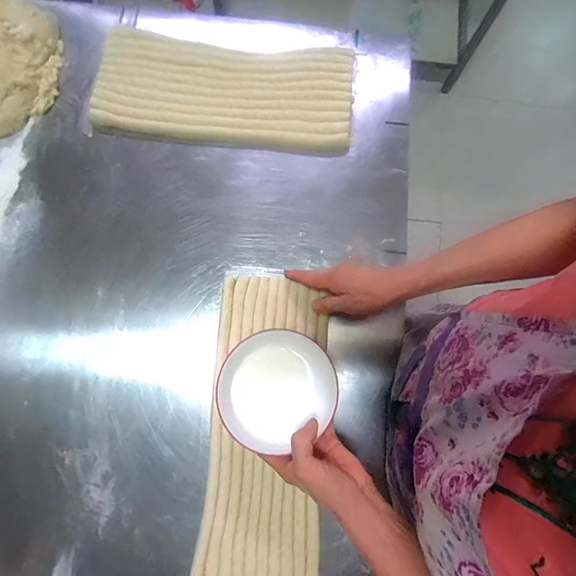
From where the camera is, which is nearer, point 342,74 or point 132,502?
point 132,502

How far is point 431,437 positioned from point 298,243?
1.199 ft

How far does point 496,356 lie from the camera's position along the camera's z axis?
0.234m

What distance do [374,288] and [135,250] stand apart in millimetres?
378

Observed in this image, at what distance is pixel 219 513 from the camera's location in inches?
18.81

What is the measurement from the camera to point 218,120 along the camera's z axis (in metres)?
0.595

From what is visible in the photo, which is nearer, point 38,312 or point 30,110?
point 38,312

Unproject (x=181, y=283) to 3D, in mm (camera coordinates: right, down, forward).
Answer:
(-168, -7, 554)

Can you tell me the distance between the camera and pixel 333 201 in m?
0.576

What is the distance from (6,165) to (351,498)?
710 millimetres

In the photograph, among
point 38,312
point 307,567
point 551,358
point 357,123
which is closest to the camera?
point 551,358

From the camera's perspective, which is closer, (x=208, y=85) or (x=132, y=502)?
(x=132, y=502)

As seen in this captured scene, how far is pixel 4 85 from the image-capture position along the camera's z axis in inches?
22.13

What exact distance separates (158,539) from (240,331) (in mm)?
301

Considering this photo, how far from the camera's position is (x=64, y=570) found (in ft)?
1.531

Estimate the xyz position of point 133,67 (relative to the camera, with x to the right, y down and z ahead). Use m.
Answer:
(-0.264, -0.378, 0.602)

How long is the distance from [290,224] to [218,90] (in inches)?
10.39

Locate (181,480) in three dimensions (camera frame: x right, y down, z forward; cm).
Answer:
(-14.9, 27.0, 49.2)

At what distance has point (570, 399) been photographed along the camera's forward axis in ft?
0.611

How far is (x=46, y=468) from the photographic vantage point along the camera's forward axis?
0.494 metres

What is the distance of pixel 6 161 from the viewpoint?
23.03 inches

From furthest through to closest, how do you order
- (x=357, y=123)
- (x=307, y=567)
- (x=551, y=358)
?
(x=357, y=123)
(x=307, y=567)
(x=551, y=358)

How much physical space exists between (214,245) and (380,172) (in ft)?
0.982
